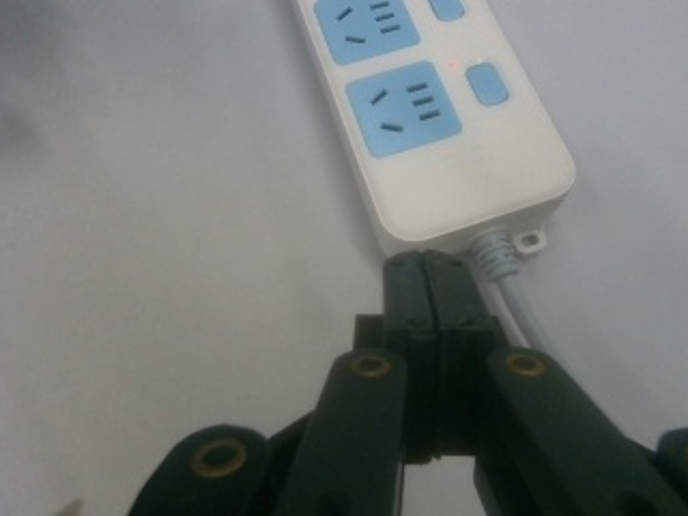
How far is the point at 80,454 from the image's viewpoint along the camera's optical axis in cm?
16.6

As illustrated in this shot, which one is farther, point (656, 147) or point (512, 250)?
point (656, 147)

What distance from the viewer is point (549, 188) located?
0.499 ft

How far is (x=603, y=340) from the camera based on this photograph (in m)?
0.163

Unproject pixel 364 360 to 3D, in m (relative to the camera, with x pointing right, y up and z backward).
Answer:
(0.003, -0.017, -0.076)

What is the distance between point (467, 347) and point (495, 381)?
0.038 ft

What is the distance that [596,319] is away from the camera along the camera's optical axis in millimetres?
166

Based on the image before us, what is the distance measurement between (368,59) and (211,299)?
0.354 ft

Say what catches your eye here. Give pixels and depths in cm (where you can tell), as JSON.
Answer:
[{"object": "grey cord", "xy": [506, 284]}, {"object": "strip", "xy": [441, 119], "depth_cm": 16.4}]

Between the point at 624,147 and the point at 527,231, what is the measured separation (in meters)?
0.064

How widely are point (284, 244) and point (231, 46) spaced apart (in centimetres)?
10.1

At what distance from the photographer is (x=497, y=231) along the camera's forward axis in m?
0.157

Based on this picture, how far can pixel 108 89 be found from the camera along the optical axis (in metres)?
0.215

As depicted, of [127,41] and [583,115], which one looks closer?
[583,115]

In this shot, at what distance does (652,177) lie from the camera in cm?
18.2

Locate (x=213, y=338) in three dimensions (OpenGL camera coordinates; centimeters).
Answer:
(-4.7, -3.0, -17.5)

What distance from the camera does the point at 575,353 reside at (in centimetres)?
16.3

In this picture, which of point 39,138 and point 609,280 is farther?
point 39,138
